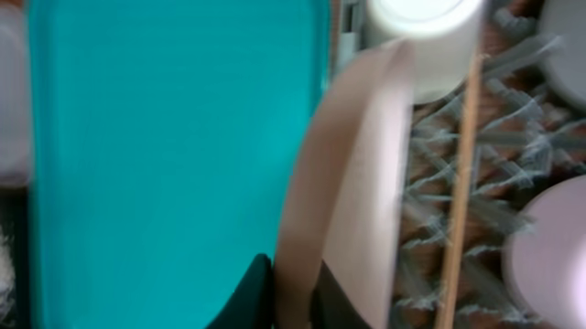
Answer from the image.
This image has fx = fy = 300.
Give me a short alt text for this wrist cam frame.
Blurry close-up of a gripper holding a pale curved object over a blue surface and a metal rack.
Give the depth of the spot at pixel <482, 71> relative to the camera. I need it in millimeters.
Close to 242 millimetres.
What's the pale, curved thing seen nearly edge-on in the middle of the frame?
It looks like a light-coloured plate or shallow dish tilted on its side.
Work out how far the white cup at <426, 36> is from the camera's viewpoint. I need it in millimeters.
The camera is 159 millimetres from the white cup at <426, 36>.
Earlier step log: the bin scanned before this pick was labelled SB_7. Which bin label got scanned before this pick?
The bin scanned before this pick was labelled SB_7.
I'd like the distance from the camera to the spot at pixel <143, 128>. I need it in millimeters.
Depth: 303 millimetres.
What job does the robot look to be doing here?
It seems to be moving dishes into or out of a dish rack, though the blur makes it hard to be sure.
